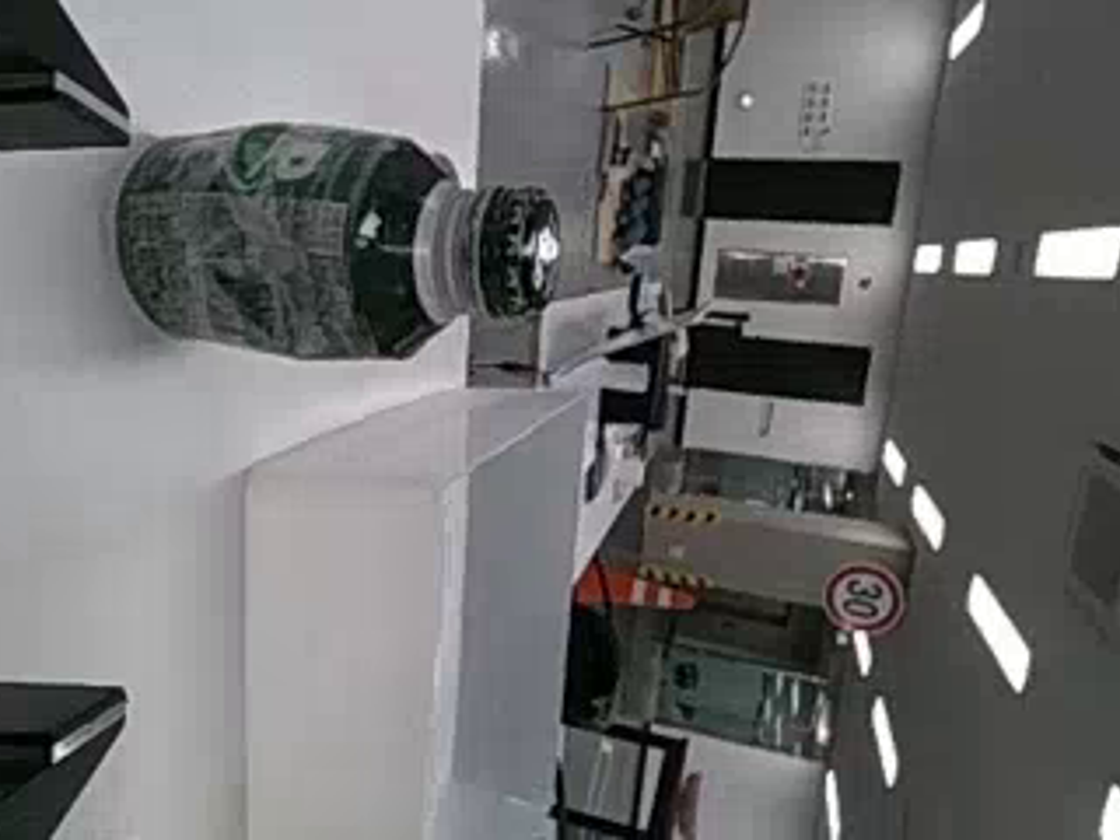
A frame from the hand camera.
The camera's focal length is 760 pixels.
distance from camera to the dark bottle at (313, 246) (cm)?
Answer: Around 20.8 centimetres.
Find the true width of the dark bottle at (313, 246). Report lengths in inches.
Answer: The dark bottle at (313, 246): about 2.5 inches.
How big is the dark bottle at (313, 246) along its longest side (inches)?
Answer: close to 5.1 inches
